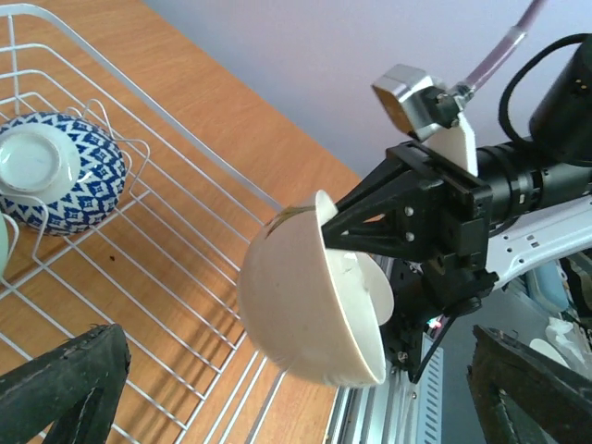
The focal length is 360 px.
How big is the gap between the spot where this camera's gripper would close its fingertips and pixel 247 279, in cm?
10.6

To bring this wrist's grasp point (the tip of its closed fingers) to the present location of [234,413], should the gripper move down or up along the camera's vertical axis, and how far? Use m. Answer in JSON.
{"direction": "down", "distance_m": 0.156}

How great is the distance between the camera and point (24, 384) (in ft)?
0.204

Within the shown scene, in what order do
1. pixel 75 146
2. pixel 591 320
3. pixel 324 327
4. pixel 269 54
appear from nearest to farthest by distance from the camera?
pixel 324 327 → pixel 75 146 → pixel 269 54 → pixel 591 320

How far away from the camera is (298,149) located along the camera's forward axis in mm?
677

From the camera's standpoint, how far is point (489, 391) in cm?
8.3

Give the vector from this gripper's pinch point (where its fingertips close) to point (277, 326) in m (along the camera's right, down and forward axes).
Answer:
(-0.009, 0.019, 0.085)

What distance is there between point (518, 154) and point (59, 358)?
11.01 inches

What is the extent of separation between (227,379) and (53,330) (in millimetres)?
166

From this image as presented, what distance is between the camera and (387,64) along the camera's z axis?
2.142 feet

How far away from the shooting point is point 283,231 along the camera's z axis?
0.188 m

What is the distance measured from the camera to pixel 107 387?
0.086 m

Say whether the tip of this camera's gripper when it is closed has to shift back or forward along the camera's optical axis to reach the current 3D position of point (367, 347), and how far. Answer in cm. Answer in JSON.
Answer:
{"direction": "forward", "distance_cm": 13.2}

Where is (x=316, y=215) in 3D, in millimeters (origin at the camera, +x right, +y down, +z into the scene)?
(12, -2, 180)

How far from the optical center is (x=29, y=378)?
0.064 metres

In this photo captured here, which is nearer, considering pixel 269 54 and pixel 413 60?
pixel 413 60

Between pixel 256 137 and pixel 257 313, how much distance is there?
48.4 centimetres

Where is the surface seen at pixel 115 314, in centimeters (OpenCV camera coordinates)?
(-17.0, 9.1, 34.3)

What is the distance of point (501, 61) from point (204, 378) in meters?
0.355

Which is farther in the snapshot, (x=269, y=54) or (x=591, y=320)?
(x=591, y=320)

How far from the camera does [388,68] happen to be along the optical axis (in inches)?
25.85

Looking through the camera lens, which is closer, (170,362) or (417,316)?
(170,362)

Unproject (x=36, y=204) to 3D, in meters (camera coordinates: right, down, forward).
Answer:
(-0.210, -0.012, 0.293)

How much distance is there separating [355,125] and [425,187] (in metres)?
0.535

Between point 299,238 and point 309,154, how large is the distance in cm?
52.9

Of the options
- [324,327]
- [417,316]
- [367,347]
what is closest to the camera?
[324,327]

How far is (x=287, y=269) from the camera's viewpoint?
0.585 feet
